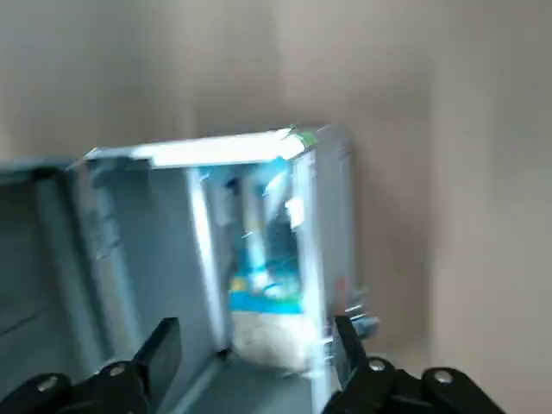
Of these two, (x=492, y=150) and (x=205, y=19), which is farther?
(x=205, y=19)

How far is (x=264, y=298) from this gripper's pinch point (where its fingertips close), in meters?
0.185

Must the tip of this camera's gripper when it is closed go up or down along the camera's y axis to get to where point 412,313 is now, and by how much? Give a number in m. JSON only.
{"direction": "down", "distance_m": 0.039}

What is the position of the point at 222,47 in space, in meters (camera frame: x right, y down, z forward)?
(-0.049, -0.142, 0.293)

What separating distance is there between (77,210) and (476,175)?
0.973ft

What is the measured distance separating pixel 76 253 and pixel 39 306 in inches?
1.72

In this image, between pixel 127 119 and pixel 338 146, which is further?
pixel 127 119

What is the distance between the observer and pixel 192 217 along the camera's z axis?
33.8cm

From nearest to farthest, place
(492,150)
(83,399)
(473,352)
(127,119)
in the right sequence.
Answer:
(83,399)
(492,150)
(473,352)
(127,119)

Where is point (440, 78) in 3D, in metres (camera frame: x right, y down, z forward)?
(0.119, -0.095, 0.242)

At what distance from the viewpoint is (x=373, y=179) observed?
277mm

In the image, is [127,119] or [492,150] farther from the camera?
[127,119]

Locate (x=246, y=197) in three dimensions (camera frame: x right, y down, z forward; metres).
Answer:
(-0.029, -0.010, 0.316)

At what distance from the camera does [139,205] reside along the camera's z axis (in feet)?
0.905

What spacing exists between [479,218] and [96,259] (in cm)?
29.3

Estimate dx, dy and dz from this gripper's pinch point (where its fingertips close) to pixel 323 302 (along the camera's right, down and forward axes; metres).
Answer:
(0.036, 0.002, 0.047)

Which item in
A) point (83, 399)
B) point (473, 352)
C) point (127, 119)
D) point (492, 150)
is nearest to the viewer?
point (83, 399)

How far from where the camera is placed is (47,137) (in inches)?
15.64

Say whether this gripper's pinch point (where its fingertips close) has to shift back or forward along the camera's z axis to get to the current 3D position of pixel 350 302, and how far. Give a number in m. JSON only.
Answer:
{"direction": "forward", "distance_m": 0.120}

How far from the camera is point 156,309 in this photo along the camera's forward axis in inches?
11.48

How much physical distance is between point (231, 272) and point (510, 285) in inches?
9.69

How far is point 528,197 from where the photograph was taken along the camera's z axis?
0.794ft

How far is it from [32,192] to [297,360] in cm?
27.6

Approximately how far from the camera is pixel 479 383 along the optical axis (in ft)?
0.956

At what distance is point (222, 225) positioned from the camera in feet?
1.100

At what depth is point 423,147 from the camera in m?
0.258

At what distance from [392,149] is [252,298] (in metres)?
0.198
